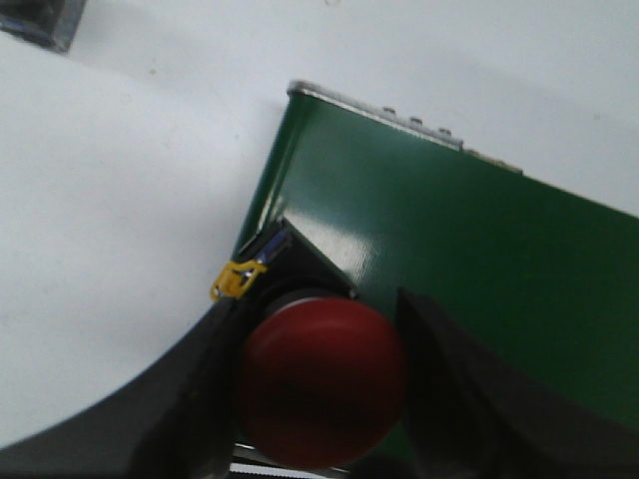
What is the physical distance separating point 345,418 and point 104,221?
0.667 feet

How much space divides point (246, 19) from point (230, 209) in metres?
0.106

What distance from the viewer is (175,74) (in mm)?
266

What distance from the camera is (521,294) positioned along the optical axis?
22.4 centimetres

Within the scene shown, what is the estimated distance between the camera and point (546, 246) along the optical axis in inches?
8.88

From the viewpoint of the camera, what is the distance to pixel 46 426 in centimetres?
25.6

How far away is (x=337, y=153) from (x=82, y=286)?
0.155 m

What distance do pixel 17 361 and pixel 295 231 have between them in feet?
0.641

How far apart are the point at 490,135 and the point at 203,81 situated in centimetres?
17.1

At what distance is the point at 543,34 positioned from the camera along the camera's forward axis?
0.302 meters

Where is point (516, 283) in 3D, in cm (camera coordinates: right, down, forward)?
(8.9, 3.0, 22.4)

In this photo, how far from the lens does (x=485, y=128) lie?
296 mm

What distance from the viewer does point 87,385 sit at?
260 mm

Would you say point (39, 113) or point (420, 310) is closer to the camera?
point (420, 310)

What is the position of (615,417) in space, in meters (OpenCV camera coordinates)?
(0.138, 0.094, 0.231)

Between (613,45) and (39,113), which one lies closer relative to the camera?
(39,113)

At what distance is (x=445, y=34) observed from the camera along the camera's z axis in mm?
293

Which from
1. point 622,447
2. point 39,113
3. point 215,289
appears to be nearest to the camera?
point 622,447

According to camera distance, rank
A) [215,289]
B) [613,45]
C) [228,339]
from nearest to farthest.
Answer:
[228,339] < [215,289] < [613,45]

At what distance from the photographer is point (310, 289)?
0.417 feet

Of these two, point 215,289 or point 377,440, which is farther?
point 215,289

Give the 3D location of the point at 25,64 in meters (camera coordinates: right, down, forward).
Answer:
(-0.153, -0.080, 0.256)
